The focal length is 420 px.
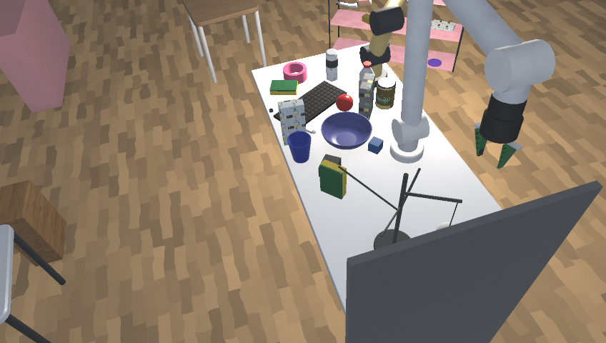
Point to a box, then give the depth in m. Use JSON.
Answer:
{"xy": [366, 95], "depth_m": 1.532}

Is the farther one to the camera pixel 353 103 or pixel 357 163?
pixel 353 103

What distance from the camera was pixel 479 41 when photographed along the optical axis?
91.2 centimetres

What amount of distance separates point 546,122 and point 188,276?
219.2 cm

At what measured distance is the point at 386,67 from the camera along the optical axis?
73.65 inches

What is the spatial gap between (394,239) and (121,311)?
1332 mm

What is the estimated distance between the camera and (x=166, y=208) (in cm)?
225.4

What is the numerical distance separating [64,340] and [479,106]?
8.352ft

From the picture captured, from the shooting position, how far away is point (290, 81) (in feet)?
5.931

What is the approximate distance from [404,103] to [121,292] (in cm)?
152.1

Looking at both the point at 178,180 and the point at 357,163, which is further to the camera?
the point at 178,180

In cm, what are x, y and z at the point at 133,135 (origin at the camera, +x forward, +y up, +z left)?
(266.5, 22.9, 107.7)

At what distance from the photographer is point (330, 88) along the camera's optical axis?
1776 mm

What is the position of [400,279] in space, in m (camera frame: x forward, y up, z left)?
(0.977, -0.250, -0.227)

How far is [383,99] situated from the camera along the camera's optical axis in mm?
1642

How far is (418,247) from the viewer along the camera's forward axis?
0.889 meters

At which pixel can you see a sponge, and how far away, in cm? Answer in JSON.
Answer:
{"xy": [332, 179], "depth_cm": 118.7}

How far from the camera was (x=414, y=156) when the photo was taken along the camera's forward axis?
1458 millimetres

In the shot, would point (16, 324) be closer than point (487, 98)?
Yes

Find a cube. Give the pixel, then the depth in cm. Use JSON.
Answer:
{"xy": [375, 145], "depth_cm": 149.8}
